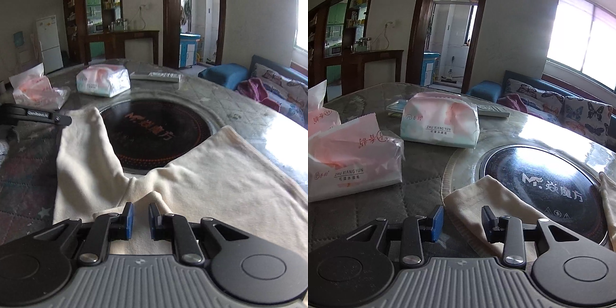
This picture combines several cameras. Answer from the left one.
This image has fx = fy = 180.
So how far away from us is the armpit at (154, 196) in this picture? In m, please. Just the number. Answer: 0.156
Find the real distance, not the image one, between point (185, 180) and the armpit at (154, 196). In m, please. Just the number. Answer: 0.069
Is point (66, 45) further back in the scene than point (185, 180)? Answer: yes
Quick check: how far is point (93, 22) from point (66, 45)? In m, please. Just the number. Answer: 0.934
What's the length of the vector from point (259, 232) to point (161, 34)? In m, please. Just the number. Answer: 2.494
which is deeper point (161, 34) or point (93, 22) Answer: point (93, 22)
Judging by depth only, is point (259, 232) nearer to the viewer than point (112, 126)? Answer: yes
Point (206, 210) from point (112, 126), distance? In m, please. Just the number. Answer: 0.219
